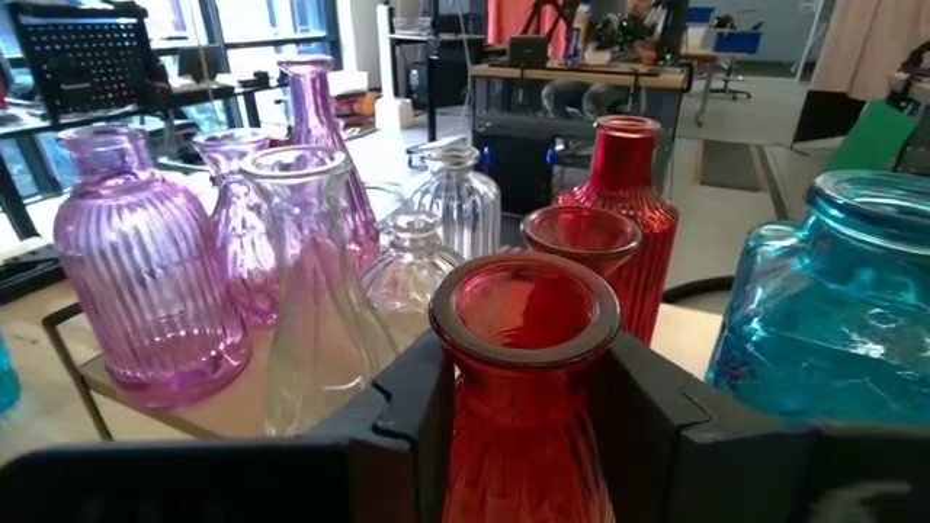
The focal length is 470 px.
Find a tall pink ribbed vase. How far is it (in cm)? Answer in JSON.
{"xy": [134, 234], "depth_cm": 19.8}
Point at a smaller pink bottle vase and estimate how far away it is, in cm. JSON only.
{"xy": [240, 218], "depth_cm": 26.0}
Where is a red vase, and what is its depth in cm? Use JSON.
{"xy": [618, 189], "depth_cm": 22.9}
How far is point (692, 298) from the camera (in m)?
2.15
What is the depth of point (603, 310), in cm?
9.2
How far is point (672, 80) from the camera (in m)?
2.57
